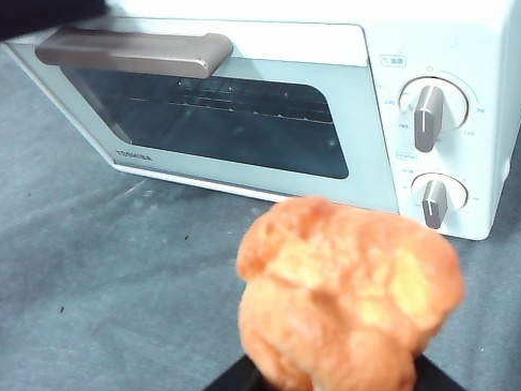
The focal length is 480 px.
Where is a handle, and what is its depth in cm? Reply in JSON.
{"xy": [156, 54], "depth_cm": 26.9}
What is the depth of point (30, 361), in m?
0.41
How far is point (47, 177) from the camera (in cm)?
53.8
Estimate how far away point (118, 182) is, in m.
0.51
